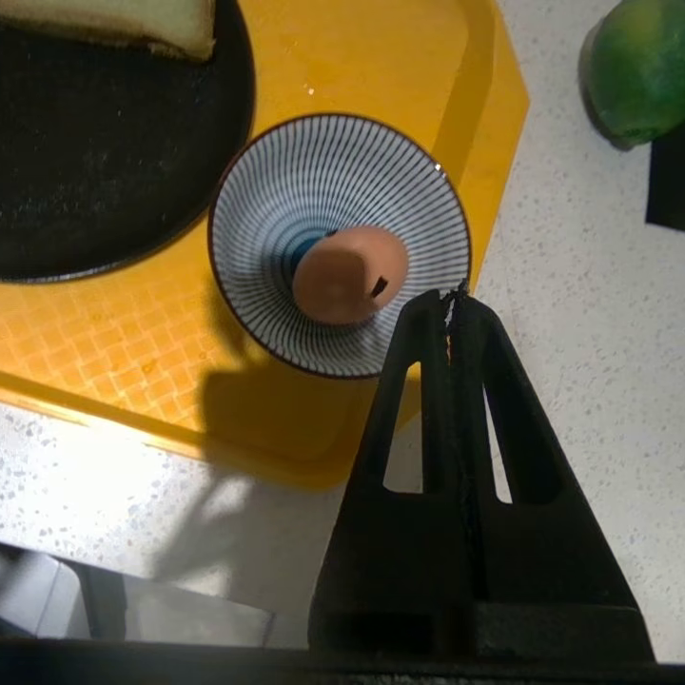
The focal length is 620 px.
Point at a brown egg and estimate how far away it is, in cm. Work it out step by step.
Location: (351, 272)
Endpoints: (296, 303), (405, 248)
Apparent span = sqrt((405 - 296)**2 + (303 - 248)**2) = 122 px
Physical span ~ 5.7 cm
Distance from the camera = focal length * physical span / apparent span = 620 * 5.7 / 122 = 29.0 cm
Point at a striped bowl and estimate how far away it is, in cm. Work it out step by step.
Location: (334, 172)
Endpoints: (247, 331), (417, 146)
Apparent span = sqrt((417 - 247)**2 + (331 - 146)**2) = 251 px
Physical span ~ 11.4 cm
Distance from the camera = focal length * physical span / apparent span = 620 * 11.4 / 251 = 28.2 cm
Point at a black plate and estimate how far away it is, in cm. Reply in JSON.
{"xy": [13, 153], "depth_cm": 27.3}
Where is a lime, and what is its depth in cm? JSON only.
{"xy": [643, 65], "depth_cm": 33.9}
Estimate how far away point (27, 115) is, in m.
0.275
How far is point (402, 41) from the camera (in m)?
0.348
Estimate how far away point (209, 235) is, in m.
0.248
